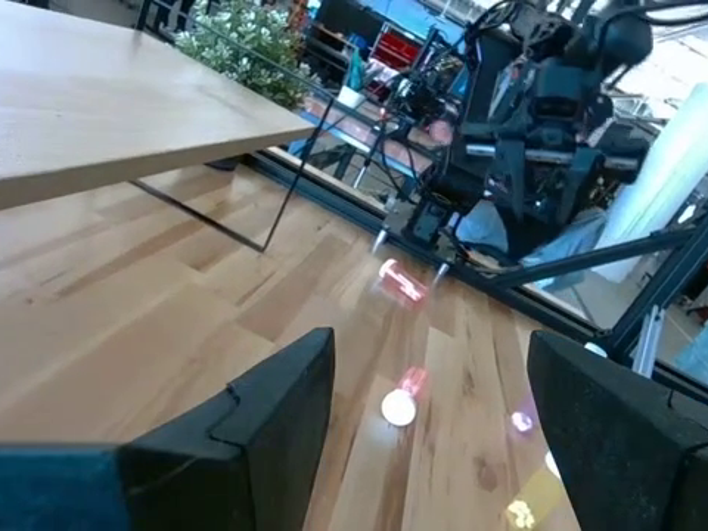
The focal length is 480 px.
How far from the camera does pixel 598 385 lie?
0.074 metres

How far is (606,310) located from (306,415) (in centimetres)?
88.8

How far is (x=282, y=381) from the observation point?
0.255 feet

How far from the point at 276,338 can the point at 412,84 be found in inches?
61.02

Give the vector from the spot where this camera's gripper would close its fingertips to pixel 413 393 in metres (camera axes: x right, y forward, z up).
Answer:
(0.031, 0.288, -0.087)

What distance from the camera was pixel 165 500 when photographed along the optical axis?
4.2cm

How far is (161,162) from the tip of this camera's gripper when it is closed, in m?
0.182

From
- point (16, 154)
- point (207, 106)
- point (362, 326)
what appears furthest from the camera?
point (362, 326)

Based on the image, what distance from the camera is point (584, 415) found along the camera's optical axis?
0.078 m

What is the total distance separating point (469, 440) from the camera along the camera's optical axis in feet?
1.281

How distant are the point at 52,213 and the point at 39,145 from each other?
270 millimetres

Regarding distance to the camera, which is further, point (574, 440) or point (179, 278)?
point (179, 278)

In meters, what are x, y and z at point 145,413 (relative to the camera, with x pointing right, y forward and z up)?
(-0.119, 0.283, -0.085)

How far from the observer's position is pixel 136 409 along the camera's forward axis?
0.928ft

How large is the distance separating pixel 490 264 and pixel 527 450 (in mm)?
379

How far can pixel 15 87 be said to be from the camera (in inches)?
8.66

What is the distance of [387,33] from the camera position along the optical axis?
406.5 cm

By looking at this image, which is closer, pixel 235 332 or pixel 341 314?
pixel 235 332

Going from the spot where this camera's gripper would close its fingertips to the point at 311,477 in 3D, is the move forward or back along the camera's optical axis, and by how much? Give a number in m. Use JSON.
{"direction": "back", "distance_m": 0.018}

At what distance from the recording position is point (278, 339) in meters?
0.399

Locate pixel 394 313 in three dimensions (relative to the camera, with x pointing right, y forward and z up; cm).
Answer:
(4.6, 53.4, -5.4)

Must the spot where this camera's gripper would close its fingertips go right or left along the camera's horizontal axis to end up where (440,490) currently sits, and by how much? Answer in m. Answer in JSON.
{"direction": "right", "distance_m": 0.040}

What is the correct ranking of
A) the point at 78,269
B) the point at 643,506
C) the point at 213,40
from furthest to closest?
the point at 213,40, the point at 78,269, the point at 643,506

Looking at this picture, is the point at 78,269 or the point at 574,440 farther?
the point at 78,269

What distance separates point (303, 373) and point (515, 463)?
1.217 ft

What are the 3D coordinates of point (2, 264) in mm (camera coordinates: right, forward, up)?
(-233, 338, 0)

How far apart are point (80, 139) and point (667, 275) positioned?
2.407ft
